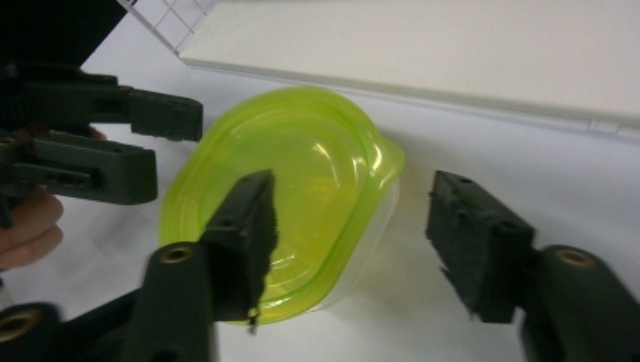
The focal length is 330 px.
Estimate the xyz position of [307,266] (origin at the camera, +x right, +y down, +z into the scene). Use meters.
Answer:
(-0.004, 0.026, 0.100)

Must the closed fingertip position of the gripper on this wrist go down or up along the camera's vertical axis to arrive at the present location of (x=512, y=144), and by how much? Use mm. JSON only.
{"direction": "up", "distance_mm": 25}

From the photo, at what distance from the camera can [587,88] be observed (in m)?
0.148

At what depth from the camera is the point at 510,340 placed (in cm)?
12.9

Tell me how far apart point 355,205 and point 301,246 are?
0.83 inches

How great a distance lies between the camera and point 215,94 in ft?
0.955

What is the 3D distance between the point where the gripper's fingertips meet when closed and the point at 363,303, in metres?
0.073

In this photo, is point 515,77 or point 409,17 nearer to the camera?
point 515,77

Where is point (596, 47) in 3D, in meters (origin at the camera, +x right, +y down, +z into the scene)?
(0.131, -0.063, 0.154)

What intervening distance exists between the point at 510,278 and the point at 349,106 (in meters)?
0.077

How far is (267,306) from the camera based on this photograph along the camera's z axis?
0.103 metres

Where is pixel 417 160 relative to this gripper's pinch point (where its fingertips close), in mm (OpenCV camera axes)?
(46, -18, 70)

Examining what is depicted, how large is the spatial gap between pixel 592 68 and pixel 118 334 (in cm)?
20.3

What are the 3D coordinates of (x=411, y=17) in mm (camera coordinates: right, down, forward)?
(60, -107, 213)

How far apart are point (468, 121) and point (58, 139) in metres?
0.201

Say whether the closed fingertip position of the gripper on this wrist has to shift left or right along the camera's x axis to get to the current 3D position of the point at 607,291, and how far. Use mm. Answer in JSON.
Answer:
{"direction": "right", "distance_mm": 42}

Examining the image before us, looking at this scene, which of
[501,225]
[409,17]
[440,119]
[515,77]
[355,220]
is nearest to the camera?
[501,225]

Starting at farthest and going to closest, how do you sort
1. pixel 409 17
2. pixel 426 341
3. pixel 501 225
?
pixel 409 17, pixel 426 341, pixel 501 225

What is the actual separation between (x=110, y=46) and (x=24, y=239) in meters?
0.367

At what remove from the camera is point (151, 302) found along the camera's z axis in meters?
0.053

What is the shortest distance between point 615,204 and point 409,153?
0.092m

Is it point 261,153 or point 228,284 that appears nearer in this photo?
point 228,284

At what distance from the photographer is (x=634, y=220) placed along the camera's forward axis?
131 mm

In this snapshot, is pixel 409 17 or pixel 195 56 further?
pixel 195 56

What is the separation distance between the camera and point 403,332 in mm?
147

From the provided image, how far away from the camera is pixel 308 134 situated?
137 mm

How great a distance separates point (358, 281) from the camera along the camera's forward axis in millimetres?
166
